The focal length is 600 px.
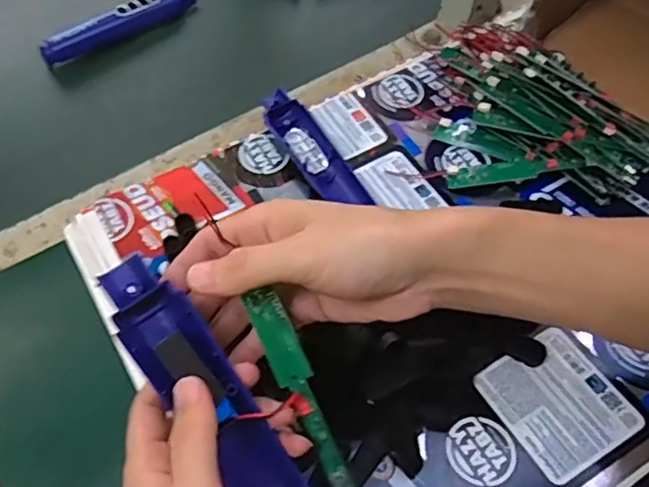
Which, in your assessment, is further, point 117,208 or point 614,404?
point 117,208

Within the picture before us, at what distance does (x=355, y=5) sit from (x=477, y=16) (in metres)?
0.16

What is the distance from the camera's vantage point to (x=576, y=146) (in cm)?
48.7

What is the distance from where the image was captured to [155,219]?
474 mm

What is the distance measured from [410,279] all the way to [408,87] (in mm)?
307

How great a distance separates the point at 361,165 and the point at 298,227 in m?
0.23

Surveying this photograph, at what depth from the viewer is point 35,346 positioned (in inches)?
17.05

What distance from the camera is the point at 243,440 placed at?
12.25 inches

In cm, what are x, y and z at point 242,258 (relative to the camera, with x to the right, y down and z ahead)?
(-4.1, 0.7, 29.0)

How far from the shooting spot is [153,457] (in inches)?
11.06

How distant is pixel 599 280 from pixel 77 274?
1.196 ft

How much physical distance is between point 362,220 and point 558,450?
0.22 m

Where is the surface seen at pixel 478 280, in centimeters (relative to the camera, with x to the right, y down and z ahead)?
(7.8, 1.8, 31.1)

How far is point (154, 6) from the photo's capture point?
60.8cm

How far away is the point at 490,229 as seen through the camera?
0.996 feet

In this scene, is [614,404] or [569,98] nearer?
[614,404]

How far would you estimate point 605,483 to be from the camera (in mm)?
394

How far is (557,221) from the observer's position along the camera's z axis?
1.047 feet

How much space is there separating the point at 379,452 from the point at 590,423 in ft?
0.46

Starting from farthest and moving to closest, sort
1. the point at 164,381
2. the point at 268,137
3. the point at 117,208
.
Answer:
the point at 268,137 → the point at 117,208 → the point at 164,381

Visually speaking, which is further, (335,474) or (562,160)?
(562,160)

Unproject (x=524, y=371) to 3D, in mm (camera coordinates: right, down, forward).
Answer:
(137, 89, 427)

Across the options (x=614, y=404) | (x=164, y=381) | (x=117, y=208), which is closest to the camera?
(x=164, y=381)
